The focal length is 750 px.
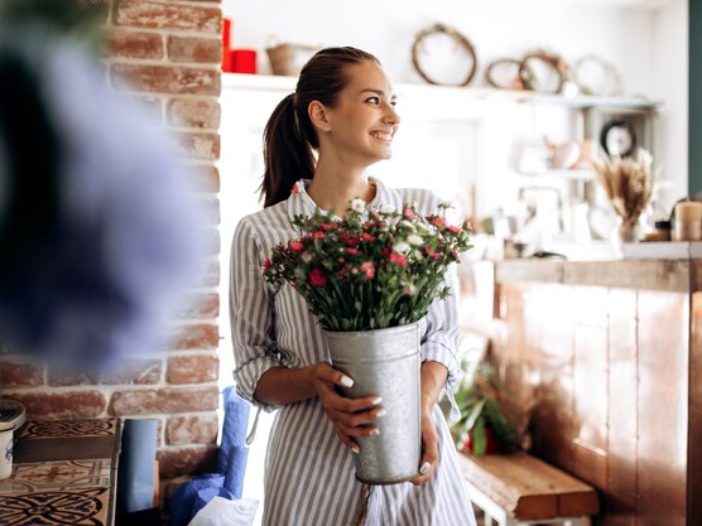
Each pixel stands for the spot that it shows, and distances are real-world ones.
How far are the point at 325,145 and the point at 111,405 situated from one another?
0.84 metres

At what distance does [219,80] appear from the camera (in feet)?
5.45

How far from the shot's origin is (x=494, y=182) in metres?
4.65

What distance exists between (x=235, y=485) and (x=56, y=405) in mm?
434

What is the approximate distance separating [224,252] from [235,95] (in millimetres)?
888

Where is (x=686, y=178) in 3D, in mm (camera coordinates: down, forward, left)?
(-524, 4661, -2077)

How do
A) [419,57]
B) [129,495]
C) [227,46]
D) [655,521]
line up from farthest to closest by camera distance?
[419,57]
[227,46]
[655,521]
[129,495]

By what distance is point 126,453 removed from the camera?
5.15ft

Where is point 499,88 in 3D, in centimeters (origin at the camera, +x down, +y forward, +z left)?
(-104, 448, -89)

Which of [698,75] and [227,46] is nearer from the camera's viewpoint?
[227,46]

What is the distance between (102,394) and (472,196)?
3.38 m

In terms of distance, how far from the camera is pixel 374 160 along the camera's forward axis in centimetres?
111

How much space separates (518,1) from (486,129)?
81 cm

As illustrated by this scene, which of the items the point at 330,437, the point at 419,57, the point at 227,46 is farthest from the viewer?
the point at 419,57

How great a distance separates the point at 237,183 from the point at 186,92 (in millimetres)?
2503

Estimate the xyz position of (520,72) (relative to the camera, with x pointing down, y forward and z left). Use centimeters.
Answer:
(-117, 459, -104)

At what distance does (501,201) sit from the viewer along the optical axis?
466 cm

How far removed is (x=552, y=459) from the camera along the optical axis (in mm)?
3156

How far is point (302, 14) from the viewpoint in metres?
4.24

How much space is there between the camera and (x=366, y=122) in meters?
1.10

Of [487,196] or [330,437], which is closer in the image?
[330,437]

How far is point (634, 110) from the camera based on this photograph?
481cm

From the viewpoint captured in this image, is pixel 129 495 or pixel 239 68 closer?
pixel 129 495
